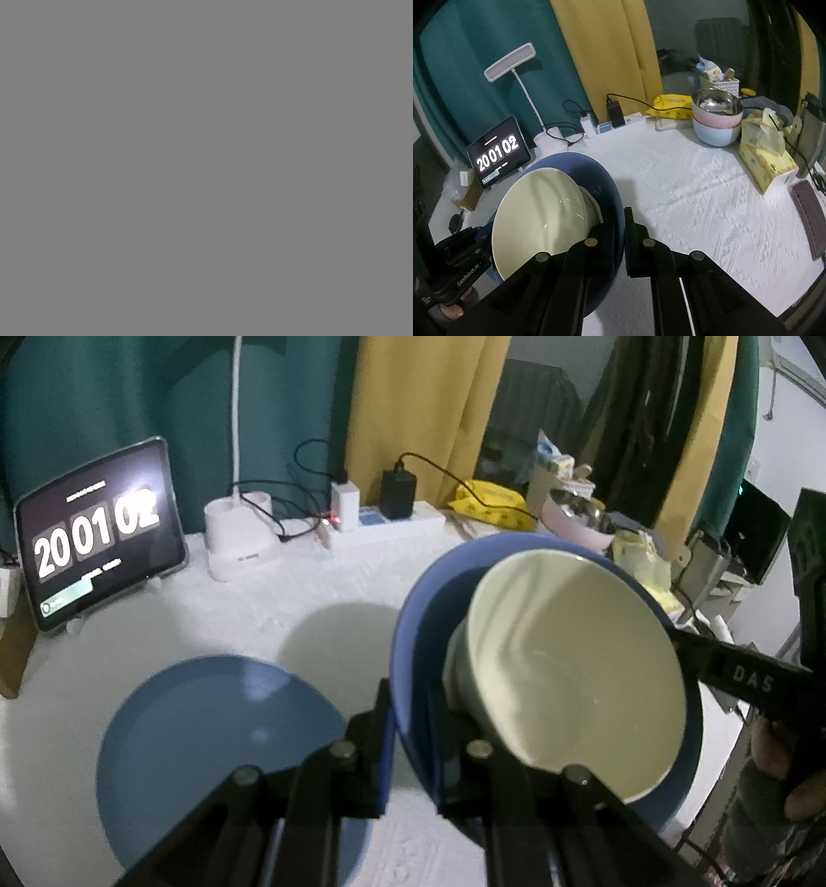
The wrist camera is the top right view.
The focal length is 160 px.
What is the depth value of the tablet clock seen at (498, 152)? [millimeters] 436mm
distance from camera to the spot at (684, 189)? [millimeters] 267mm
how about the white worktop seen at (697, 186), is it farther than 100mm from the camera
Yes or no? yes
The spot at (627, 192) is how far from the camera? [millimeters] 303mm
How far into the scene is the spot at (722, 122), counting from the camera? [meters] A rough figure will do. 0.24m
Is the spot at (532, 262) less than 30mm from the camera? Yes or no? no
